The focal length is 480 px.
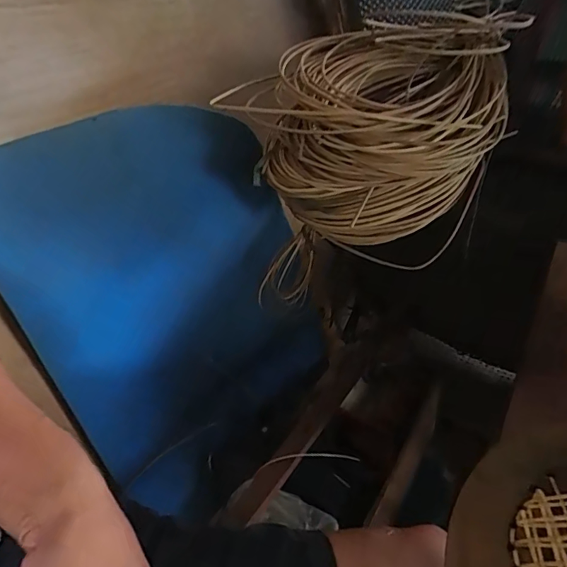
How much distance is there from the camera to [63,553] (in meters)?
0.245

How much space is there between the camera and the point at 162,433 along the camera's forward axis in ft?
2.506

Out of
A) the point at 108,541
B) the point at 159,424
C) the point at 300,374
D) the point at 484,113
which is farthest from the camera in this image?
the point at 300,374

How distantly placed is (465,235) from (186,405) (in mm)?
543

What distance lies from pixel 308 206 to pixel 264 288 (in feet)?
0.713

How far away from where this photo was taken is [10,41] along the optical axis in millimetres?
624

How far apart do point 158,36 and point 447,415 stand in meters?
0.924

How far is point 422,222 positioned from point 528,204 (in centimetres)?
19.5

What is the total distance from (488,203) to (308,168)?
1.035 feet

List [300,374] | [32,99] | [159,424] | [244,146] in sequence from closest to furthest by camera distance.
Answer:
[32,99], [159,424], [244,146], [300,374]

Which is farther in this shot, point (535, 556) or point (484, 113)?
point (484, 113)

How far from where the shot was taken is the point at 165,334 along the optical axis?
77.4cm

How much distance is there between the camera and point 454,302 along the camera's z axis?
89.2 centimetres

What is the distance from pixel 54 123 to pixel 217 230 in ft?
0.921

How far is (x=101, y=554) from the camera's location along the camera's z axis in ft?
0.812

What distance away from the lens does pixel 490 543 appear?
1.057 ft

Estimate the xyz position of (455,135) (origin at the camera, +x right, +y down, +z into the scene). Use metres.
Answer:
(0.193, -0.166, 0.534)

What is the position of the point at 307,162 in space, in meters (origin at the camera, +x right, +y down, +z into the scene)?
(0.029, -0.146, 0.576)

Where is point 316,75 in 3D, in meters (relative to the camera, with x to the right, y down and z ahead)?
(0.044, -0.279, 0.637)

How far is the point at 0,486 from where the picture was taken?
0.285 meters

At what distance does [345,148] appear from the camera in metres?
0.521

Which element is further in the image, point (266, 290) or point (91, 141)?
point (266, 290)

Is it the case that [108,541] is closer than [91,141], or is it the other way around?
[108,541]
